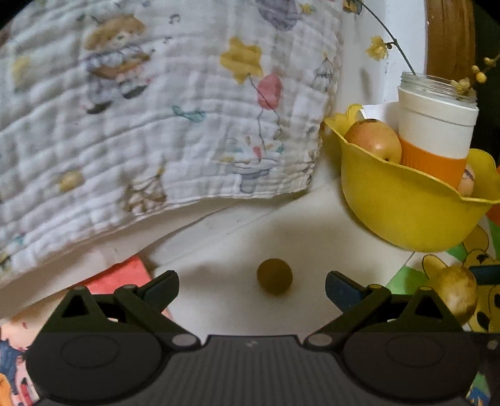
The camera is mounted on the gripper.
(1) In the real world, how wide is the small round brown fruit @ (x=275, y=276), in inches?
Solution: 1.1 in
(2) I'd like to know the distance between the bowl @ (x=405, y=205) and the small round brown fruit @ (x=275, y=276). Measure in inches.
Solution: 4.7 in
